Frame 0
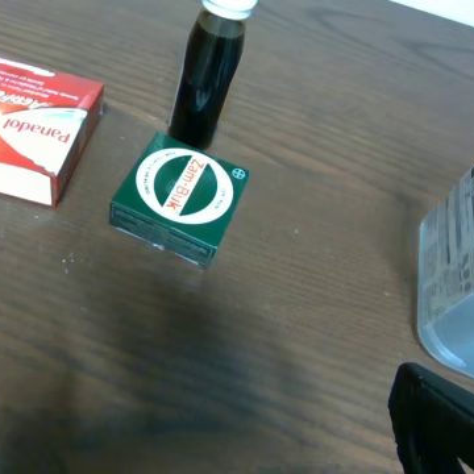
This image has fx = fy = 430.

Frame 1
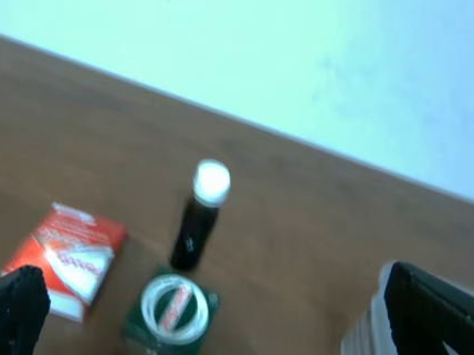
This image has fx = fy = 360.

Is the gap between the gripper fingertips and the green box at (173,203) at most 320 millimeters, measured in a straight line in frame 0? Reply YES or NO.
YES
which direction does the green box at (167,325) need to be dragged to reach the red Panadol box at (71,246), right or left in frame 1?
left
